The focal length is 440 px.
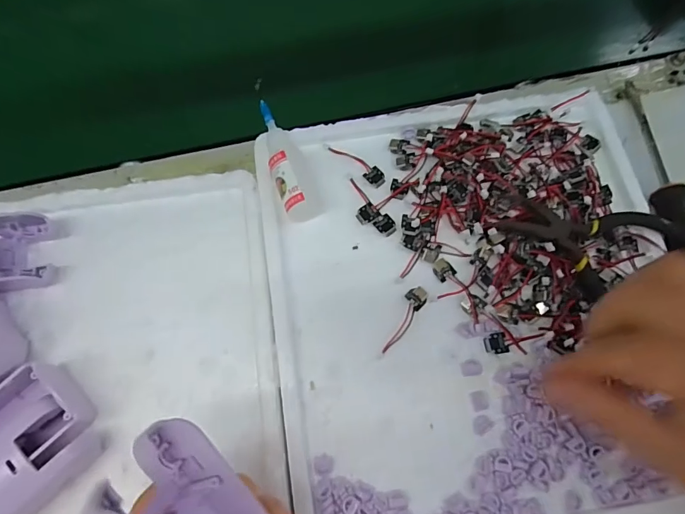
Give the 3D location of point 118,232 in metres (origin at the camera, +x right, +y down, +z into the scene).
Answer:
(-0.150, -0.016, 0.293)

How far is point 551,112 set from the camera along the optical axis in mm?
315

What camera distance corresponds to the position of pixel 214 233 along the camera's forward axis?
11.38 inches

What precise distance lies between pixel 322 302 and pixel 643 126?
0.904 ft

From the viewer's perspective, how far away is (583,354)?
0.20 meters

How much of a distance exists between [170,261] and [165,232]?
2.1 centimetres

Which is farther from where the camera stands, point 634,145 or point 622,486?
point 634,145

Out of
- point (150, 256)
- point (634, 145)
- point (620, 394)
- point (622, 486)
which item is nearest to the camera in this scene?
point (620, 394)

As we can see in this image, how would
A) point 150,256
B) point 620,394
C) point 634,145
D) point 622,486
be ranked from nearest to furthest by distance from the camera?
point 620,394 → point 622,486 → point 150,256 → point 634,145

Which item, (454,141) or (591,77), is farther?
(591,77)

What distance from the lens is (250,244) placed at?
28.2cm

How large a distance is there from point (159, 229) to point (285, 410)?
0.14m

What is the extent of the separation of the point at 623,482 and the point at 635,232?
0.15 m

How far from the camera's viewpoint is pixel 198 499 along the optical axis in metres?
0.18

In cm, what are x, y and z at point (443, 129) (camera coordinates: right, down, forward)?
(7.2, -9.0, 31.1)

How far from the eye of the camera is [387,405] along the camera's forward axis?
0.851ft

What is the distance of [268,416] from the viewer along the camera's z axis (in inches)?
9.86

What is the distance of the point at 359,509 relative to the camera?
0.783 ft

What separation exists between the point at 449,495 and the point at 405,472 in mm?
27

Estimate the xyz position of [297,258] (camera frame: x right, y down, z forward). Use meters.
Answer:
(-0.029, 0.001, 0.285)

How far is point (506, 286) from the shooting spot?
279mm

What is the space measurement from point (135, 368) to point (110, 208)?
109 millimetres
